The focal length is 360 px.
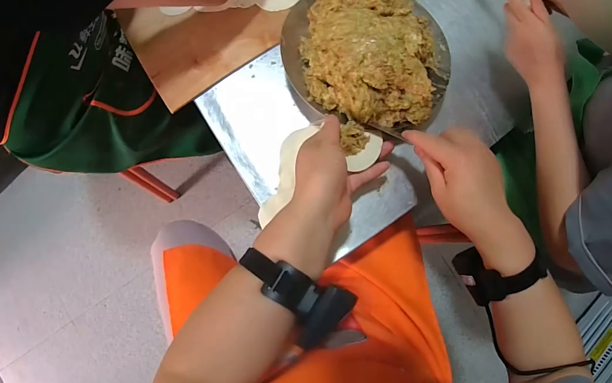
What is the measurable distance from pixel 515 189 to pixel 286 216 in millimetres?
407

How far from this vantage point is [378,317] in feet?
1.582

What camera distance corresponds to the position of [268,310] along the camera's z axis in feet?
0.996

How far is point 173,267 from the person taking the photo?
1.941ft

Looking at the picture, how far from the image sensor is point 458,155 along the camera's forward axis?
1.126ft

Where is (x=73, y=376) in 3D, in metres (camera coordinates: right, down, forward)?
(-0.800, 0.648, 0.938)

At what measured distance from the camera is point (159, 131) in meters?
0.559

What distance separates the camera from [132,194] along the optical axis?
106.3cm

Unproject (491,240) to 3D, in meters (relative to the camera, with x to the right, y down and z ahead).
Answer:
(0.182, 0.049, 0.321)

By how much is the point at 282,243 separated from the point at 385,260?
0.258 meters

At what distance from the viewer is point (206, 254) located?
24.88 inches

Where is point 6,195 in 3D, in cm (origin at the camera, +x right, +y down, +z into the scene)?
(-114.6, 2.2, 102.9)

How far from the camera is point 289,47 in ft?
1.417

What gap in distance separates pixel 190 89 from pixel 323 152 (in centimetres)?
22.8

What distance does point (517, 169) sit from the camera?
1.726 feet

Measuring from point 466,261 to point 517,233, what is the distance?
84 millimetres
